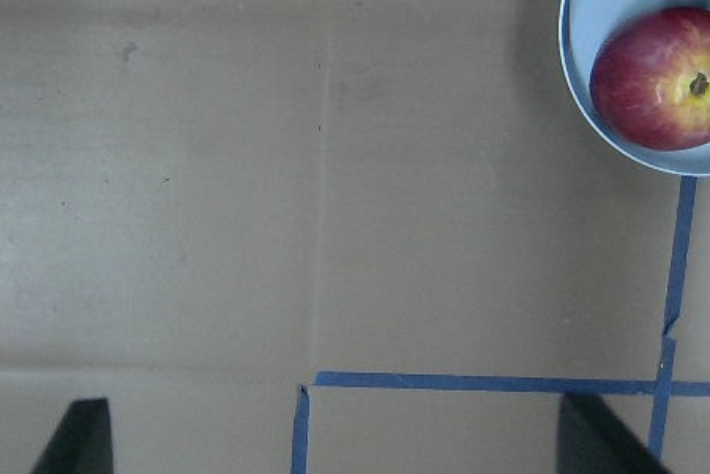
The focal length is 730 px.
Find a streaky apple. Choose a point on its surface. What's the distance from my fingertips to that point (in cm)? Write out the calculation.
Where the fingertips would meet: at (331, 418), depth ~ 16.0 cm
Streaky apple: at (671, 84), depth ~ 38.4 cm
Ahead = object depth - fingertip depth = 38.4 - 16.0 = 22.4 cm
Right of the fingertips ~ 19.4 cm
Down from the fingertips ~ -9.1 cm
Total distance = sqrt(ahead**2 + right**2 + down**2) = sqrt(22.4**2 + 19.4**2 + (-9.1)**2) = 31.0 cm
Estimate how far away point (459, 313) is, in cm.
47.2
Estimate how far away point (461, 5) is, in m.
0.444
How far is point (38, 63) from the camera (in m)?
0.446
